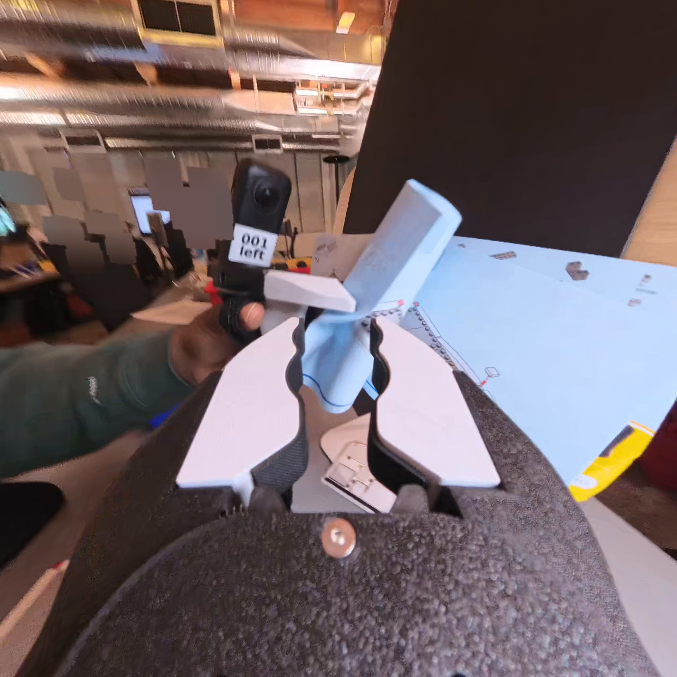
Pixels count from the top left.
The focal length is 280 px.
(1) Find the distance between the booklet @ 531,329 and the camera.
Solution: The booklet @ 531,329 appears at a camera distance of 0.158 meters.
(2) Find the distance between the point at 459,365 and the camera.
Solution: The point at 459,365 appears at a camera distance of 0.183 meters.
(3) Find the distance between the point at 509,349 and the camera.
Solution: The point at 509,349 appears at a camera distance of 0.165 meters.
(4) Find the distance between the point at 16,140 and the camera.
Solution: The point at 16,140 appears at a camera distance of 4.682 meters.
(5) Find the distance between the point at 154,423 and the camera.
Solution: The point at 154,423 appears at a camera distance of 0.444 meters.
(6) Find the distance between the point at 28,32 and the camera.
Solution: The point at 28,32 appears at a camera distance of 2.397 meters.
